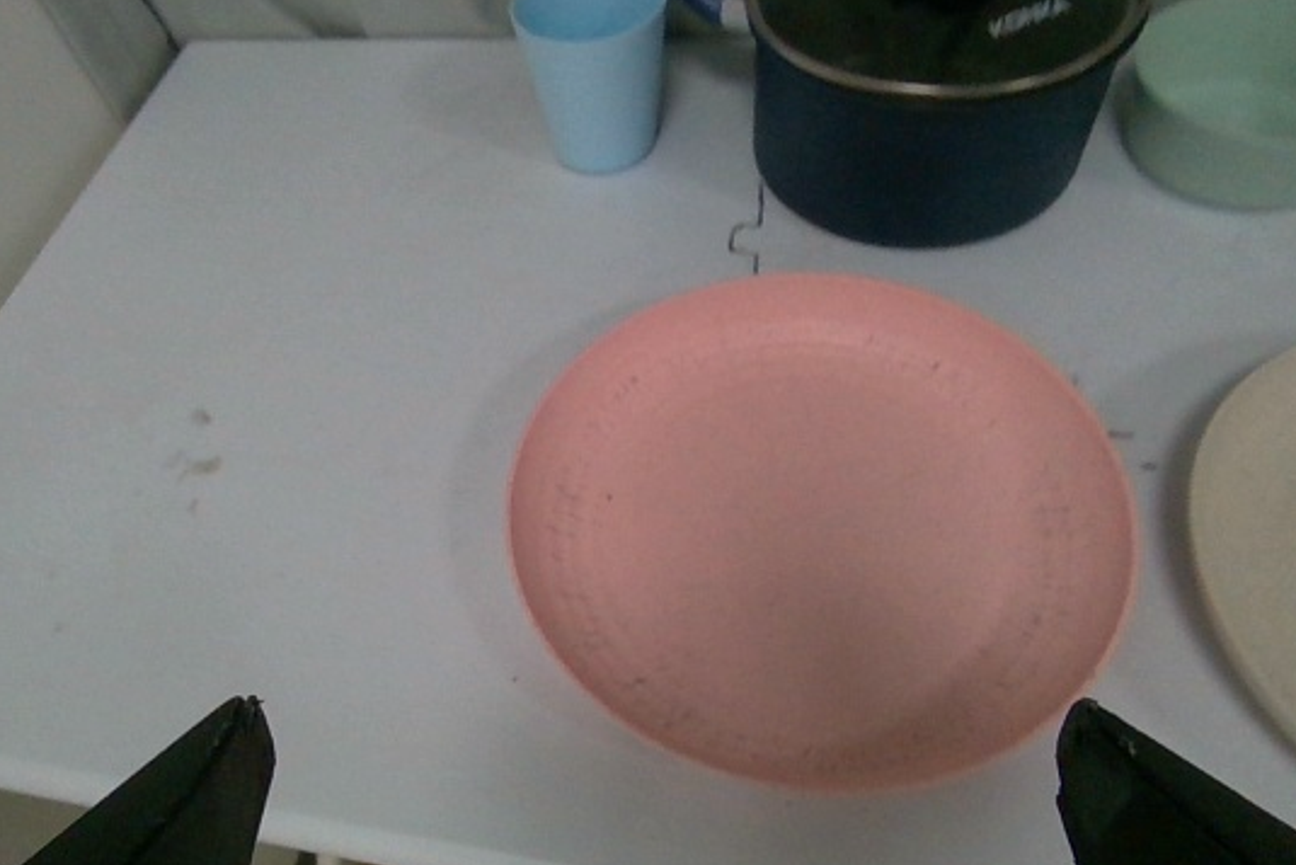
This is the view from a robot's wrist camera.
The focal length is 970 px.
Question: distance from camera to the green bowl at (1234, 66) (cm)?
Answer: 48.2 cm

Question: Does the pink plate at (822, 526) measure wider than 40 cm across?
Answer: No

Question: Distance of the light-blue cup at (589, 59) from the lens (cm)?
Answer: 46.0 cm

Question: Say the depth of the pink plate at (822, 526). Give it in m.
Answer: 0.385 m

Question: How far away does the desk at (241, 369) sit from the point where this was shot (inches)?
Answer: 19.0 in

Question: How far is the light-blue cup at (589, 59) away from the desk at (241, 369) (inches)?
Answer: 8.9 in

